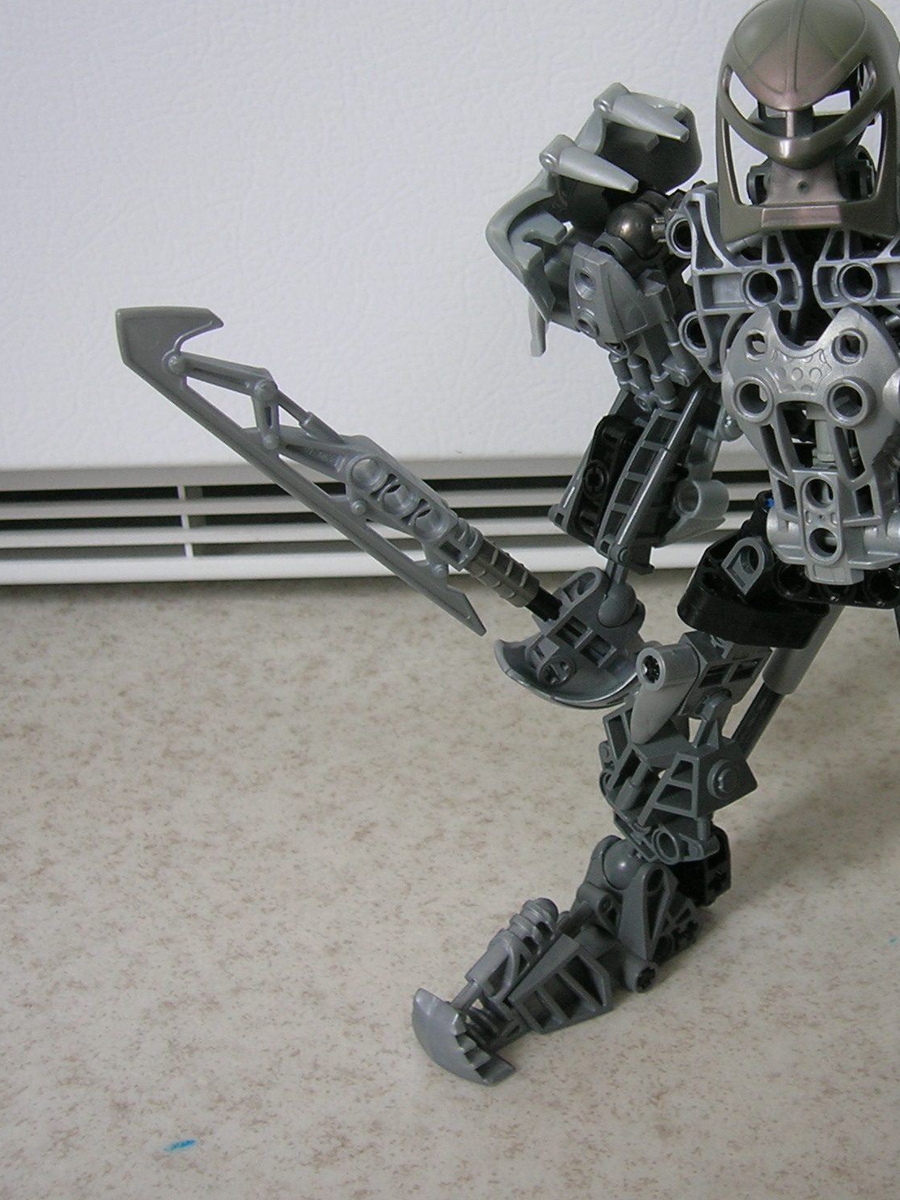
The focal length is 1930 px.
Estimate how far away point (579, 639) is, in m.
0.325
